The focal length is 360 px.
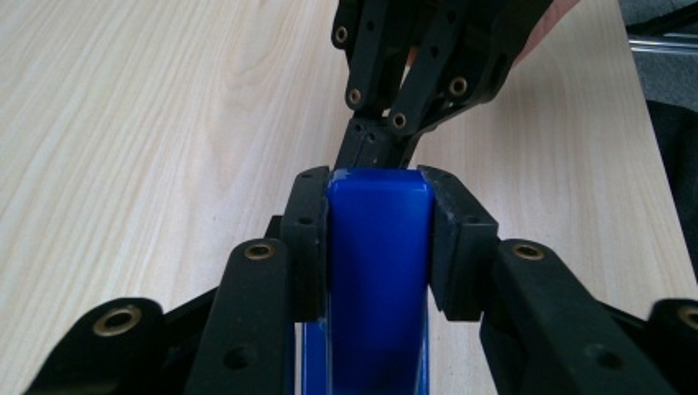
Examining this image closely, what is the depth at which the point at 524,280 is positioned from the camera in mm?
64

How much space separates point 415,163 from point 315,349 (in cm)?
12.6

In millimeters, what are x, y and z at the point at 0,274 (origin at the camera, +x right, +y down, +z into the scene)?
(-182, 40, 186)

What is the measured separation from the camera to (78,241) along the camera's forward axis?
0.631ft

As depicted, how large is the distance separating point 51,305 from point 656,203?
1.039ft

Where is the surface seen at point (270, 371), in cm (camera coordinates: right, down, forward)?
(-1.0, 2.3, 4.7)

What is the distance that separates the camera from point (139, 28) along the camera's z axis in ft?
0.861

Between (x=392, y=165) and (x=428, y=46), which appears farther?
(x=392, y=165)

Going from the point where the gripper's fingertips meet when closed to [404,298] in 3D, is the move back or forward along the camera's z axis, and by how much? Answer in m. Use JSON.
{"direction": "back", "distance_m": 0.028}

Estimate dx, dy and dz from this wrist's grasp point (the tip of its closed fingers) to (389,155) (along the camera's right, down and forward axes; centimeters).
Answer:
(0.5, -1.7, 1.8)

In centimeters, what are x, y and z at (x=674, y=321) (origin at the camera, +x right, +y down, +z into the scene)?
(5.3, 2.0, 5.8)

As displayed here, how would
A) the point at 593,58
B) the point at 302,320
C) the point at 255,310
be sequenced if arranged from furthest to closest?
the point at 593,58 > the point at 302,320 > the point at 255,310

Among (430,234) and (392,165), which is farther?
(392,165)

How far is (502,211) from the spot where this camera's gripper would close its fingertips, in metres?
0.106

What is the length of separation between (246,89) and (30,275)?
0.156 meters

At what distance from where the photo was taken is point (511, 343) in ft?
0.227

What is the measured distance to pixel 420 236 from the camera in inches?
3.21

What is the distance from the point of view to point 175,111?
22.8 centimetres

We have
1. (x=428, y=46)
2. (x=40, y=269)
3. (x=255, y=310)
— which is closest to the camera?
(x=255, y=310)

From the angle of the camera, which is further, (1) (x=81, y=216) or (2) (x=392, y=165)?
(1) (x=81, y=216)

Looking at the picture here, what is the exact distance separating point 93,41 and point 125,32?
0.024 metres

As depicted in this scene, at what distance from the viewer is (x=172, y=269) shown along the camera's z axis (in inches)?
7.22

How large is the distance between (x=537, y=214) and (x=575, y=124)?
0.221 ft

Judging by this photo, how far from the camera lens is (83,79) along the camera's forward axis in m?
0.243

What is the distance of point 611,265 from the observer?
0.575 ft

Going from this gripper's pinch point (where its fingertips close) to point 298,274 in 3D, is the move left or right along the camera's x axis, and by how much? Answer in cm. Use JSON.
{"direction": "left", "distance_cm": 2.1}

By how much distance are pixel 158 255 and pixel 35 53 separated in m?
0.196
